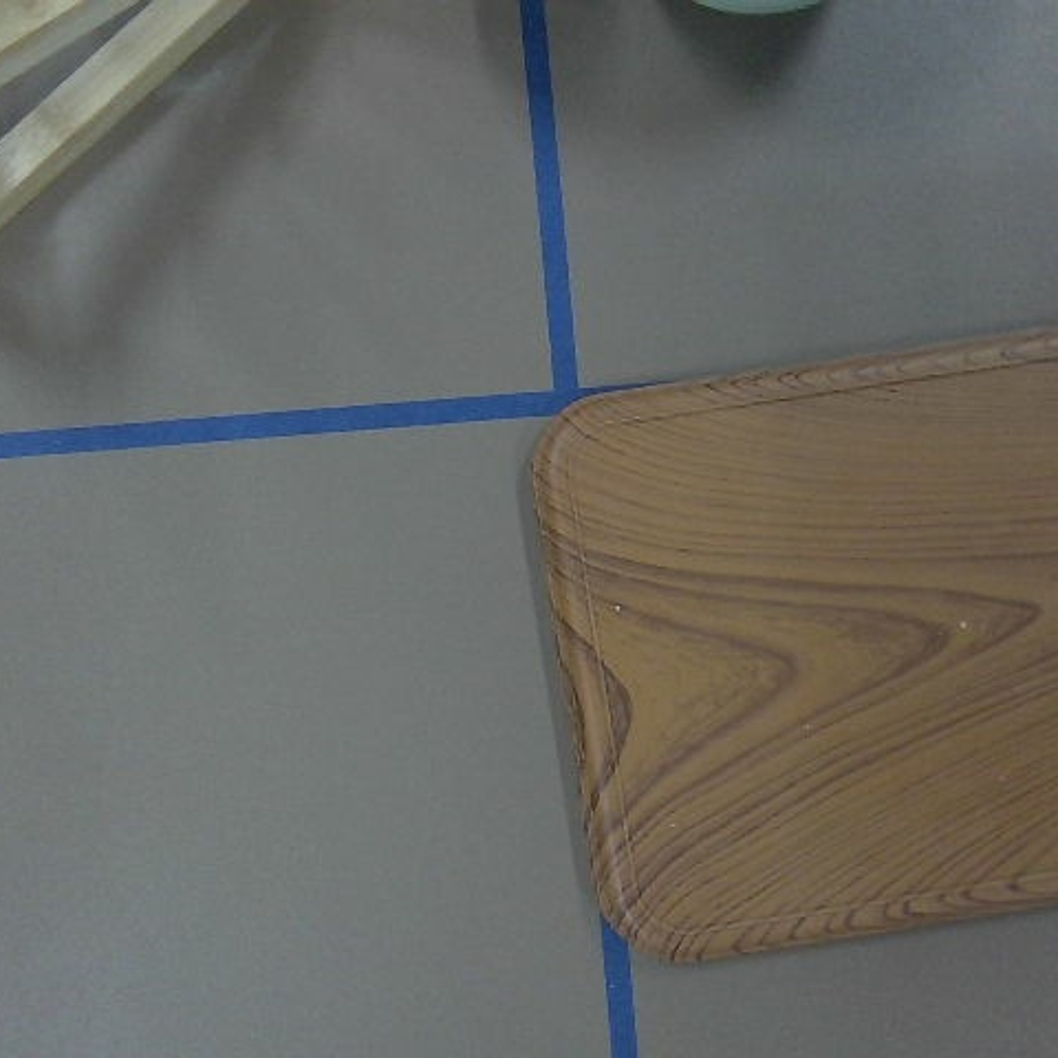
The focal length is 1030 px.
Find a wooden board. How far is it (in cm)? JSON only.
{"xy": [862, 589], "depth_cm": 39.0}
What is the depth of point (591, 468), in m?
0.393
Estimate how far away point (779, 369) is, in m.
0.400
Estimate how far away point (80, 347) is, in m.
0.409
